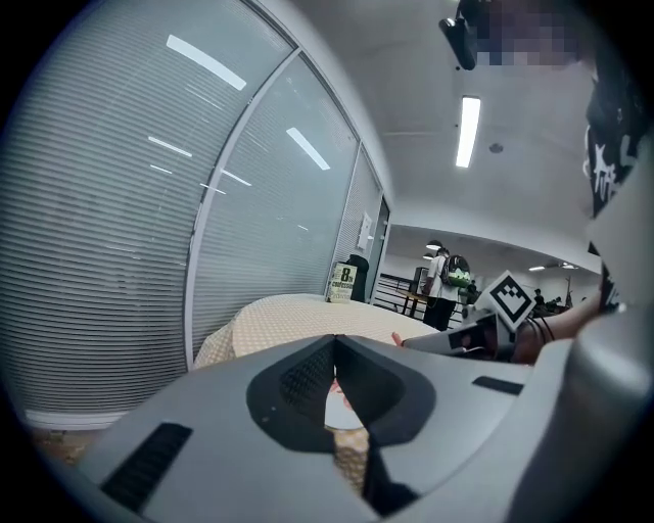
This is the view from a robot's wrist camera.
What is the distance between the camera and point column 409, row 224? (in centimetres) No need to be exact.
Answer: Roughly 300 cm.
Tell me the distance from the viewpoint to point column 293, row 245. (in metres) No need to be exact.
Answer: Depth: 1.01 m.
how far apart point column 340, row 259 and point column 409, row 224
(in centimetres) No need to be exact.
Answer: My estimate is 224 cm.
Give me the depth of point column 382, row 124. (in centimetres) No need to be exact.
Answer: That's 190 cm.
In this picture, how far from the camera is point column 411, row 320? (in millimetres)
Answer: 877 mm, roughly.
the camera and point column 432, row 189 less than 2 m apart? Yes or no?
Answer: no
